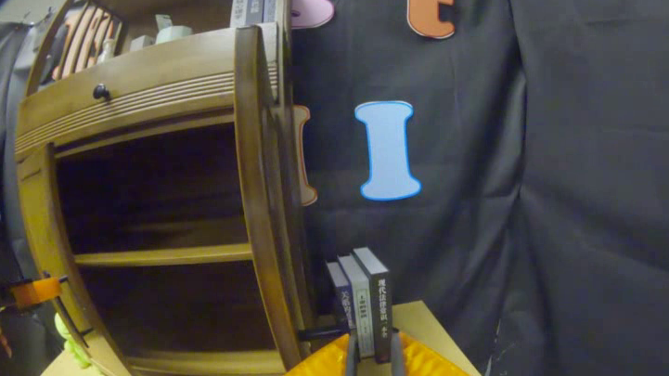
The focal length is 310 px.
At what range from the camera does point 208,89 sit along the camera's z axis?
350mm

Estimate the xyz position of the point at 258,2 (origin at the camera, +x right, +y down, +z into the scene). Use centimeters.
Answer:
(-18.9, -49.0, 54.9)

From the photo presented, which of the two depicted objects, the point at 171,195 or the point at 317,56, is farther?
the point at 317,56

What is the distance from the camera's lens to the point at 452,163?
822 mm

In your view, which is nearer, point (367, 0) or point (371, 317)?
point (371, 317)

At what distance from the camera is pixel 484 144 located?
832mm

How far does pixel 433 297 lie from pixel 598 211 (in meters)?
0.598

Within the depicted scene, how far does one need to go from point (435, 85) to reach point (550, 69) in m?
0.398

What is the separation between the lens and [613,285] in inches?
18.77

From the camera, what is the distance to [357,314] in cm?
53.8

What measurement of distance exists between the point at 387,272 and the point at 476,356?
853 millimetres

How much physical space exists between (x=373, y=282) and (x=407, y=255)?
0.329 m

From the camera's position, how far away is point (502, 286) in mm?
908

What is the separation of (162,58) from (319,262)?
667 mm

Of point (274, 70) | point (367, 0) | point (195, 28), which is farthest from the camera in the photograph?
point (367, 0)

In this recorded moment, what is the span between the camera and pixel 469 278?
867mm

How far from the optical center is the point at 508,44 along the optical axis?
801 mm

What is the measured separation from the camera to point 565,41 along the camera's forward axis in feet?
1.977

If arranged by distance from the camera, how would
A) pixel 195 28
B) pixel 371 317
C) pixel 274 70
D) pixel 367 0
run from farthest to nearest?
1. pixel 367 0
2. pixel 195 28
3. pixel 371 317
4. pixel 274 70

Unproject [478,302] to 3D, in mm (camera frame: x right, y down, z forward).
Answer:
(514, 462, 904)

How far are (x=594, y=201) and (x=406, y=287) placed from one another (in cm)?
63.3

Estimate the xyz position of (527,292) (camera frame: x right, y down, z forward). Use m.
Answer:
(0.684, 0.415, 0.833)

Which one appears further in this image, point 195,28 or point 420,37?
point 420,37
